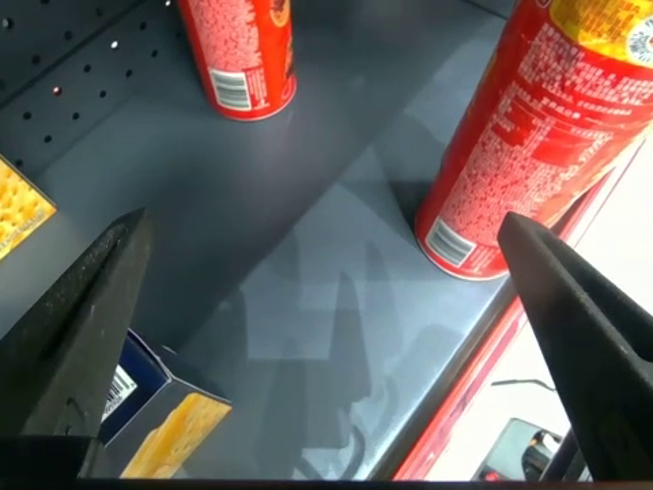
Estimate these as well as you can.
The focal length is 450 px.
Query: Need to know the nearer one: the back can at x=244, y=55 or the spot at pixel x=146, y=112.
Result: the back can at x=244, y=55
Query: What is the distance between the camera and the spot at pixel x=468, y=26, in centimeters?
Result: 36.4 cm
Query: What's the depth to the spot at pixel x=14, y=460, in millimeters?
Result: 56 mm
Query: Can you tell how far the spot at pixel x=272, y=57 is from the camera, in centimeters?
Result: 27.6 cm
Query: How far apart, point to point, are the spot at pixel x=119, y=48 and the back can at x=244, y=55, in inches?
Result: 3.8 in
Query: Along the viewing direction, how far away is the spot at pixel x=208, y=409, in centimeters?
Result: 21.3 cm
